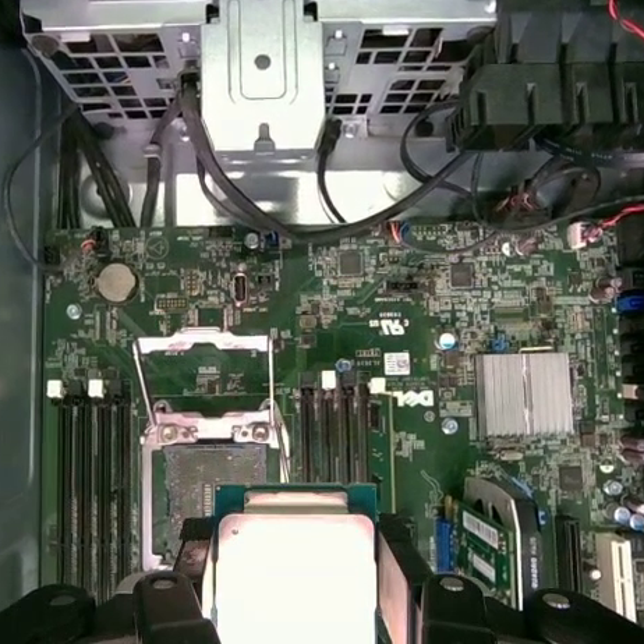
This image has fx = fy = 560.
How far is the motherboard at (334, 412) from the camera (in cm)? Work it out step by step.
True size ≈ 29.6 cm
Edges: (46, 394), (630, 431)
Apparent size = √((630 − 46)² + (431 − 394)²) = 585 px
Depth = focal length × true size / apparent size = 560 × 29.6 / 585 = 28.3 cm
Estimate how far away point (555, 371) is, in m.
0.275
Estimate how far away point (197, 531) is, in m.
0.140
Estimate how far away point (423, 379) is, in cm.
28.6
